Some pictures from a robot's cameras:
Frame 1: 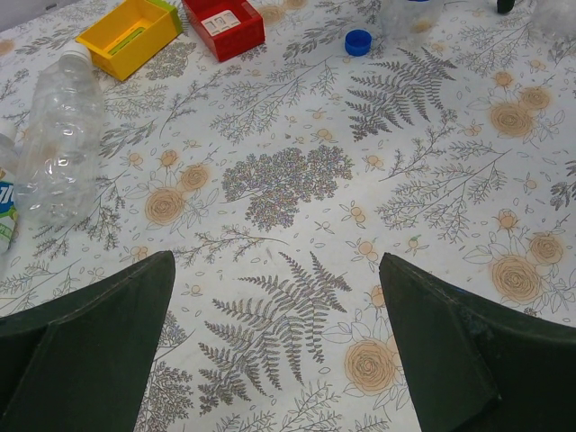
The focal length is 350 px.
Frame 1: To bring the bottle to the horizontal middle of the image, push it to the right.
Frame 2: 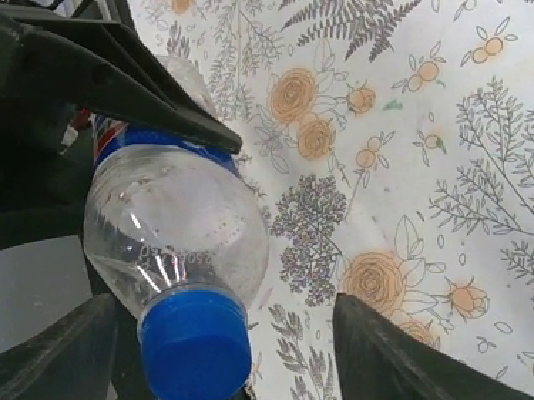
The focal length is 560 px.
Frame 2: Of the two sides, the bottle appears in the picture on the left.
